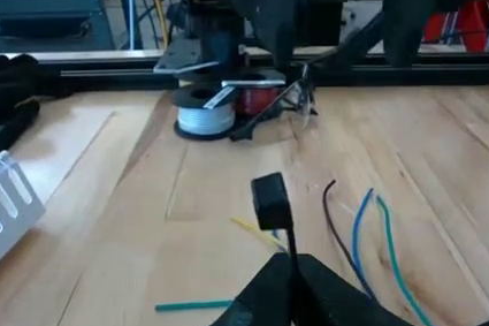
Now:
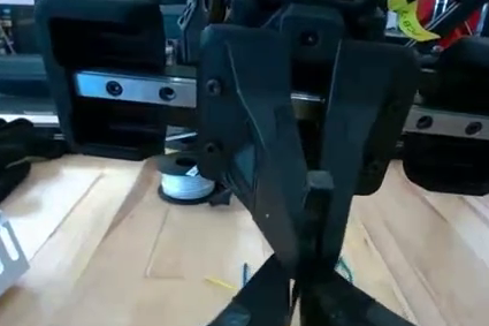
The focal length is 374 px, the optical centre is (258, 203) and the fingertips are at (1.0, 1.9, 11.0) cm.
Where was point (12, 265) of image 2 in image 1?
[26, 209]
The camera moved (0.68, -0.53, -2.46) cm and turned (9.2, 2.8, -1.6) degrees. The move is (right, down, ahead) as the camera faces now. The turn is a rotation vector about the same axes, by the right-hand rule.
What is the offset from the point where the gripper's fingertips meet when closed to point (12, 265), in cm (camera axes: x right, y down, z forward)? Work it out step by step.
In image 1: (26, 209)
Lens distortion: small, but the point shifts too little to triangulate reliably
Depth by eye ~ 25.2 cm
Right of the camera ~ -16.8 cm
Down from the camera ~ 4.2 cm
Offset = (right, down, depth) - fingertips = (-16.8, 4.2, 25.2) - (1.0, 1.9, 11.0) = (-17.8, 2.3, 14.2) cm
Between the fingers? no
